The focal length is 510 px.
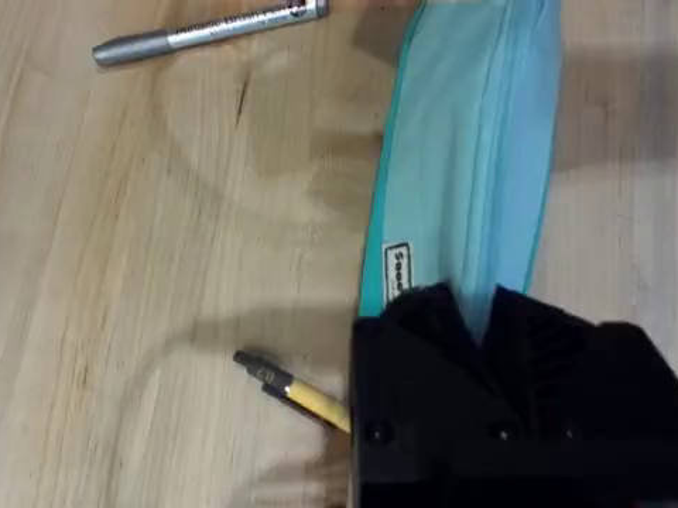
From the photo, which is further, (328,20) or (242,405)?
(328,20)

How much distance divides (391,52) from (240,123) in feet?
0.326

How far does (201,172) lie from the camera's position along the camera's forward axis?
0.297 m

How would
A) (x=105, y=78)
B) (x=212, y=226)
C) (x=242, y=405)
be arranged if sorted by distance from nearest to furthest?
(x=242, y=405) < (x=212, y=226) < (x=105, y=78)

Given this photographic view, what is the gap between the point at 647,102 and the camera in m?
0.296

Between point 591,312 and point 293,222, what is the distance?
6.60 inches

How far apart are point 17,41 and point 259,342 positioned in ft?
0.791

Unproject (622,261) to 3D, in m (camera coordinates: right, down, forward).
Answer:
(0.153, 0.004, 0.277)

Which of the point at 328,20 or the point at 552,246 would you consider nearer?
the point at 552,246

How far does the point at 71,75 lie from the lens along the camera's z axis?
314 millimetres

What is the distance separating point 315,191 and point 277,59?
0.086 m

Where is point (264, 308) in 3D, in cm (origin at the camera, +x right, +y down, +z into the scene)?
(-4.0, 3.0, 27.9)

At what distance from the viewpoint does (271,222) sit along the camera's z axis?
0.948ft

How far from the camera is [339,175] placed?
293 millimetres

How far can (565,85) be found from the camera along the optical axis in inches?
11.79

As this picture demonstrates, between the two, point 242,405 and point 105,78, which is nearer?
point 242,405

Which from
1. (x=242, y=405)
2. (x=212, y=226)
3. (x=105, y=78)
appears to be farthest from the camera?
(x=105, y=78)

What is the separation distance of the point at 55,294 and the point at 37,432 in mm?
73

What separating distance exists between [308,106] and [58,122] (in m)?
0.149

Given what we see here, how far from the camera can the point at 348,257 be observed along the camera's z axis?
0.283 m

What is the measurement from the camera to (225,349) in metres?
0.275

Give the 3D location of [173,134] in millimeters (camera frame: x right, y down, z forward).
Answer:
(-97, -70, 303)

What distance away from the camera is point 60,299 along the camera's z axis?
28.4 centimetres
